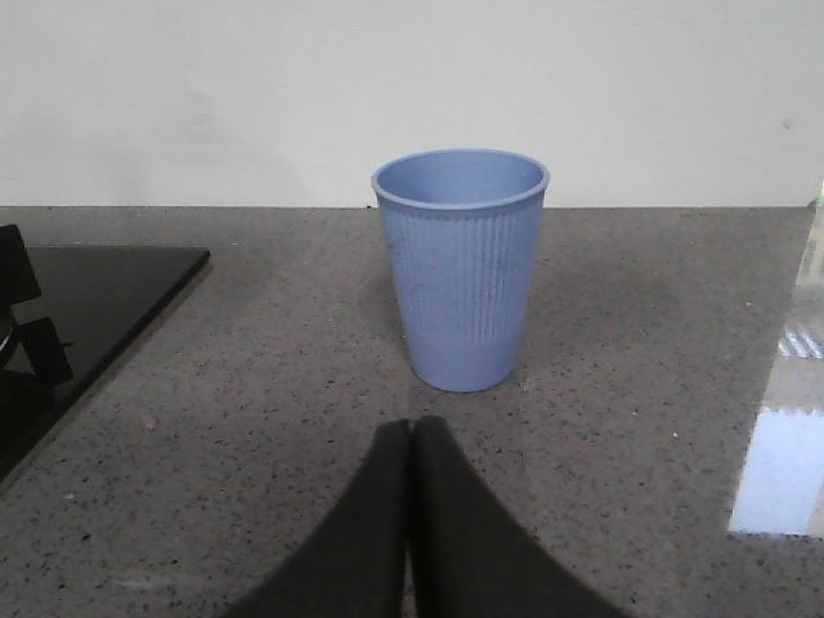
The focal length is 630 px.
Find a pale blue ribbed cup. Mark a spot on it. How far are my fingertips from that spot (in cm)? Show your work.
Where the fingertips would meet: pixel (420, 466), depth ≈ 11.7 cm
Pale blue ribbed cup: pixel (461, 209), depth ≈ 25.8 cm
Forward = object depth − fingertip depth = 25.8 − 11.7 = 14.1 cm
Right of the fingertips ≈ 1.8 cm
Down from the fingertips ≈ -6.7 cm
Straight-line distance = √(forward² + right² + down²) = √(14.1² + 1.8² + (-6.7)²) = 15.7 cm
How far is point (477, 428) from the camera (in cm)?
29.9
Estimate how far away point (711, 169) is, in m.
0.500
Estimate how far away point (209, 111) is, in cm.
52.9
